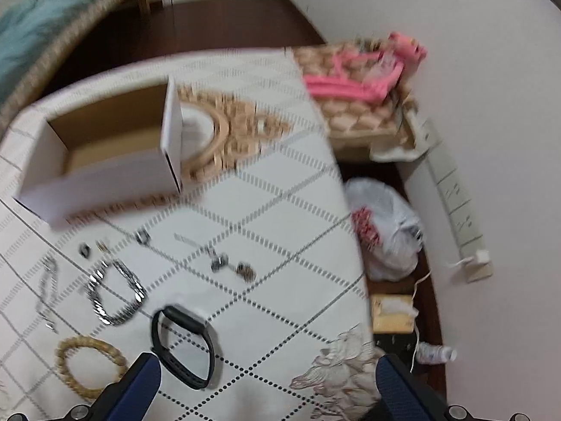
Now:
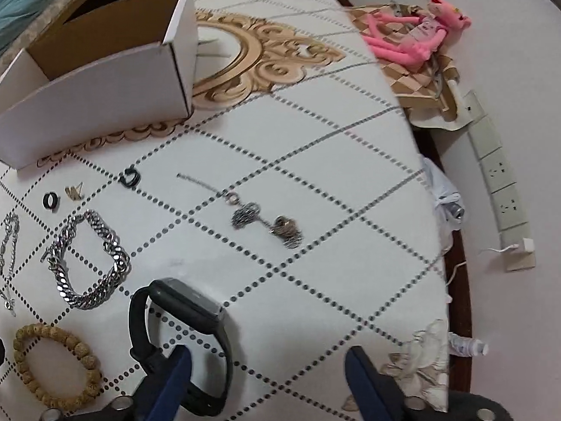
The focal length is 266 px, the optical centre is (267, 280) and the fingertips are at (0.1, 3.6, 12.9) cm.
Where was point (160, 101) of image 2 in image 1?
[159, 183]
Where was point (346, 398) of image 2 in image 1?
[292, 380]
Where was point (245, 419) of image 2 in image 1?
[224, 394]
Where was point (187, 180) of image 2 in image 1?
[180, 239]
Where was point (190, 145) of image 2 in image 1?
[181, 214]
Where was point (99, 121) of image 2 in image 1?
[115, 196]
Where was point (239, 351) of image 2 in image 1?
[218, 348]
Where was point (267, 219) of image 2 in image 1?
[233, 264]
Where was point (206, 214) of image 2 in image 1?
[194, 262]
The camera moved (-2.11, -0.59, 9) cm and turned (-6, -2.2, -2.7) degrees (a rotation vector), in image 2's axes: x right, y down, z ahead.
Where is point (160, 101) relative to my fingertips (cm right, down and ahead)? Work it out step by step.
In image 1: (159, 183)
Lens distortion: too large to triangulate
Depth ~ 13.6 cm
Right of the camera ~ -7.1 cm
Down from the camera ~ -11.9 cm
From the fingertips = (right, down, depth) - fingertips = (-7.1, -11.9, 13.6) - (0.1, 3.6, 12.9) = (-7.2, -15.5, 0.7) cm
If I closed now, would that point be between the fingertips? no
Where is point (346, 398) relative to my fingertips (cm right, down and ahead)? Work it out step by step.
In image 1: (292, 380)
Lens distortion: too large to triangulate
Depth ~ 14.7 cm
Right of the camera ~ 4.8 cm
Down from the camera ~ 7.3 cm
From the fingertips = (right, down, depth) - fingertips = (4.8, 7.3, 14.7) - (0.1, 3.6, 12.9) = (4.7, 3.7, 1.8) cm
If I closed now, would that point be between the fingertips? no
